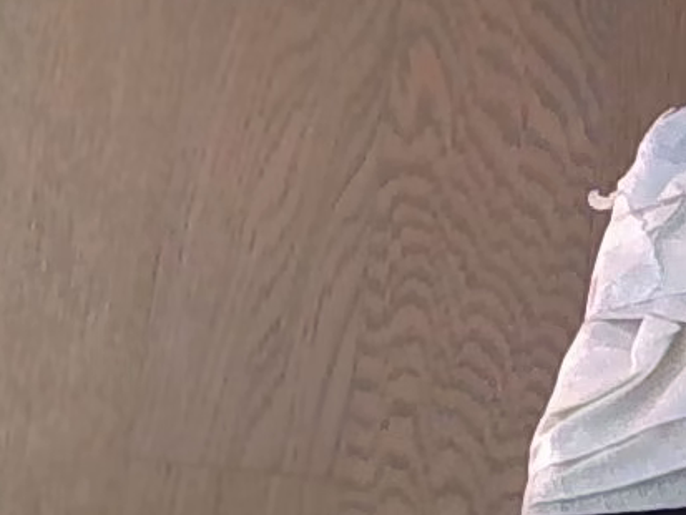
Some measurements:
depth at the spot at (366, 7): 68.8 centimetres
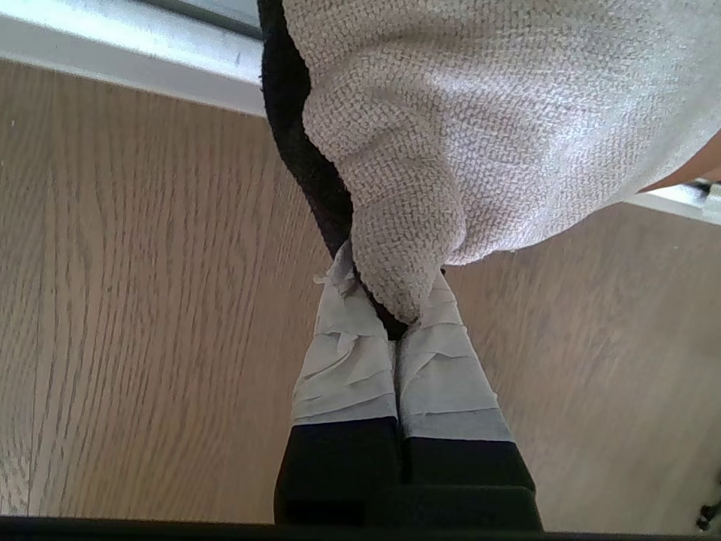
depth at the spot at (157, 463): 33.8 centimetres
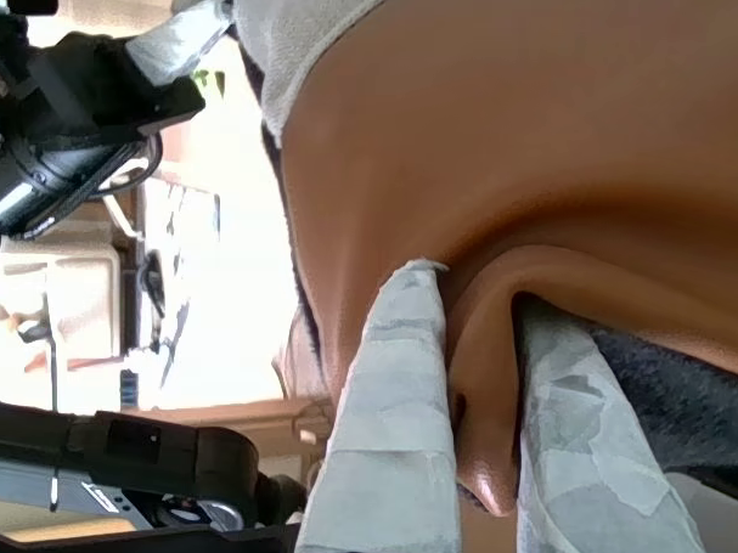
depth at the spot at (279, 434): 165.4 centimetres
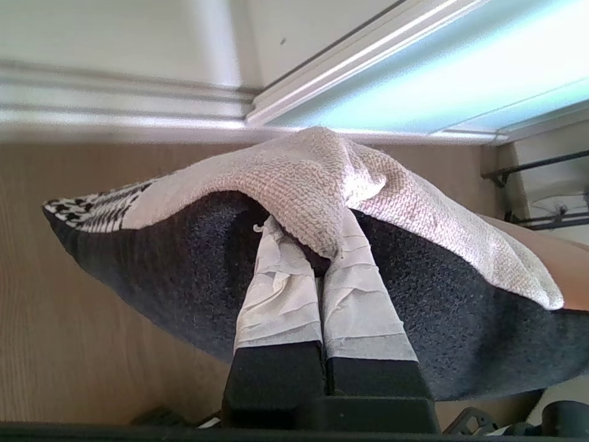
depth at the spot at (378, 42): 65.6 centimetres
